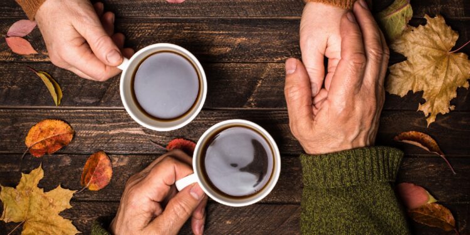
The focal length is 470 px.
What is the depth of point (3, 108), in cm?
53.7
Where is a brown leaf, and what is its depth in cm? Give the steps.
Pixel: (422, 143)
Edges: (402, 132), (455, 173)
Size in pixels = sqrt((455 - 402)^2 + (173 - 132)^2) = 67 px
True size: about 7.5 cm
Distance from the camera = focal length * true size / size in pixels = 470 * 7.5 / 67 = 52.6 cm
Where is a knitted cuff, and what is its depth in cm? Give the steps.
Pixel: (351, 167)
Edges: (304, 172), (400, 161)
Size in pixels = sqrt((400 - 304)^2 + (172 - 161)^2) = 97 px
True size: about 9.4 cm
Distance from the camera = focal length * true size / size in pixels = 470 * 9.4 / 97 = 45.5 cm
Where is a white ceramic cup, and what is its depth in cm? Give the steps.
Pixel: (217, 194)
Edges: (177, 182), (279, 155)
Size in pixels = sqrt((279 - 177)^2 + (182 - 155)^2) = 106 px
True size: about 10.2 cm
Distance from the camera = focal length * true size / size in pixels = 470 * 10.2 / 106 = 45.2 cm
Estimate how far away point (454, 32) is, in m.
0.514
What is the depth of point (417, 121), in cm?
52.8
